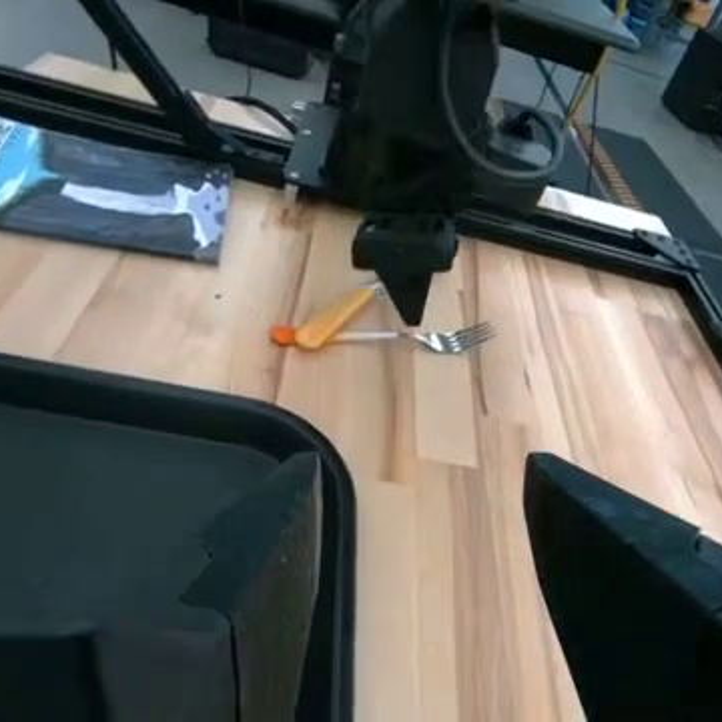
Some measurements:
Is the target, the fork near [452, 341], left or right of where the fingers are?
Right.
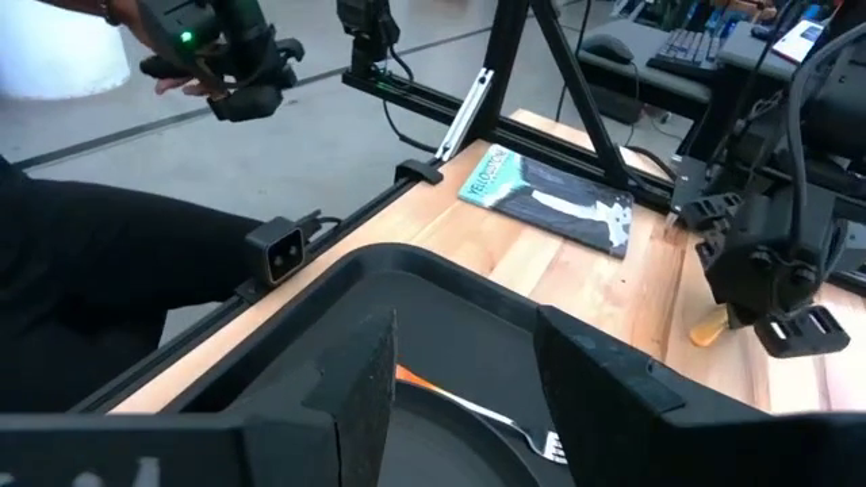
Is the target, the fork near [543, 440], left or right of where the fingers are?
Right.
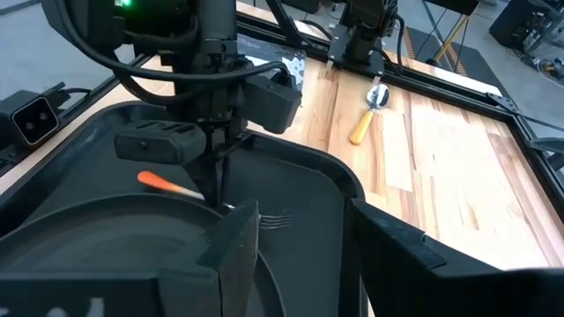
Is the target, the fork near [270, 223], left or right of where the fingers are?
Left.
